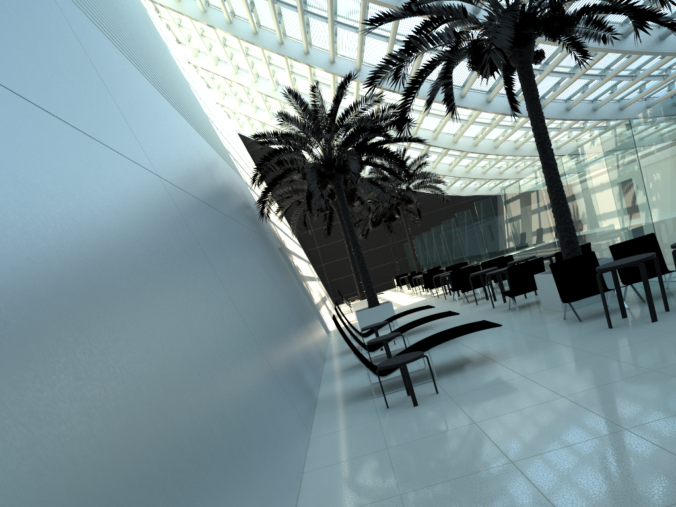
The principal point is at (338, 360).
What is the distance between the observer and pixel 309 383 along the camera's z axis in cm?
865

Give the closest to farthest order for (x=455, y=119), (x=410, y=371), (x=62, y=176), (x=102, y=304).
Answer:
(x=102, y=304)
(x=62, y=176)
(x=410, y=371)
(x=455, y=119)

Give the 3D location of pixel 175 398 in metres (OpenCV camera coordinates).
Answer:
(-0.93, 0.22, 3.30)

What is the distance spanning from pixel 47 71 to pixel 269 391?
10.6 ft

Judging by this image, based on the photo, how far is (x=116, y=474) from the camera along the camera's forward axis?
2.29 metres

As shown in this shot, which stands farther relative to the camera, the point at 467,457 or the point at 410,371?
the point at 410,371

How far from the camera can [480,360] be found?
777cm

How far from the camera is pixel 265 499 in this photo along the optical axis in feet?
12.7

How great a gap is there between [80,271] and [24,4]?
3286 millimetres

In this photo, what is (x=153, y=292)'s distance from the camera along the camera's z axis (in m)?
3.95

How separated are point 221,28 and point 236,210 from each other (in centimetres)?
1224

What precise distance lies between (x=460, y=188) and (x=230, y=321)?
118 ft

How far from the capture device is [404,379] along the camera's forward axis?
6954 mm

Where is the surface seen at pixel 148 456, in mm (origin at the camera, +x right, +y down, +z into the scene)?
(-865, 437, 2622)

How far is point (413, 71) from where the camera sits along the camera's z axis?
19208 mm

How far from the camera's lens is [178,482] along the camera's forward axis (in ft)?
9.09

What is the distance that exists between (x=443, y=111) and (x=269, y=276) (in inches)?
636

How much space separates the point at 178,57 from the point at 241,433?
69.1ft

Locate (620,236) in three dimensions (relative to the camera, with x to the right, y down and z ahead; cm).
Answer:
(513, -225, 1046)

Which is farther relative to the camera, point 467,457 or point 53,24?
point 53,24

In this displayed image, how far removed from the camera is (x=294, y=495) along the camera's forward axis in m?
4.60

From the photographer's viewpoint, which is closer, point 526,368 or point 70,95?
point 70,95

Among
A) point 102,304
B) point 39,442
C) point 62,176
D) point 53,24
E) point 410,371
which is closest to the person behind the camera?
point 39,442
